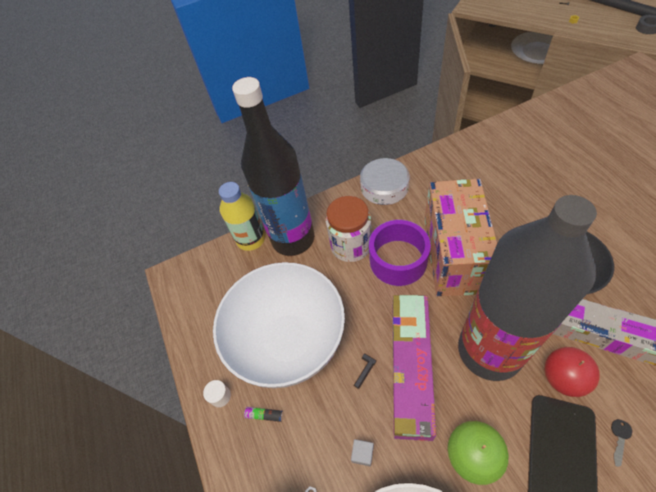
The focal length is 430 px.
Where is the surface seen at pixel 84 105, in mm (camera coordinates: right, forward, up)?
(-1392, 2443, 805)

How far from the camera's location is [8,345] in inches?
27.39

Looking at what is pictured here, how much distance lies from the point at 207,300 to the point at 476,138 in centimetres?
57.0

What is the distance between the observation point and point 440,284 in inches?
23.98

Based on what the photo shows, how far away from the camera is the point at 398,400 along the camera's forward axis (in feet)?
1.73

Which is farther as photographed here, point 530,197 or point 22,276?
point 22,276

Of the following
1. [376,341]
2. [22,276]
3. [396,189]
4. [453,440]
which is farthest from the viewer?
[22,276]

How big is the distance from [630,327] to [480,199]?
250mm

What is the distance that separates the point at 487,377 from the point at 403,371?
0.376 feet

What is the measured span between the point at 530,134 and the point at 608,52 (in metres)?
0.43

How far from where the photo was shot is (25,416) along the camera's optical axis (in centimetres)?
65.9

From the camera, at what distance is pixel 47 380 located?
2.483 feet

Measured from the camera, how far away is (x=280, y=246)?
2.257ft

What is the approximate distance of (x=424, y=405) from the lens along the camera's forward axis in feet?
1.71

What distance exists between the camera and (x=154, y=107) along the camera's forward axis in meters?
2.36

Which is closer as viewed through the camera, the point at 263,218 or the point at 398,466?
the point at 398,466

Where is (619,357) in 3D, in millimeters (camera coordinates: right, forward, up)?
(386, 565, -147)
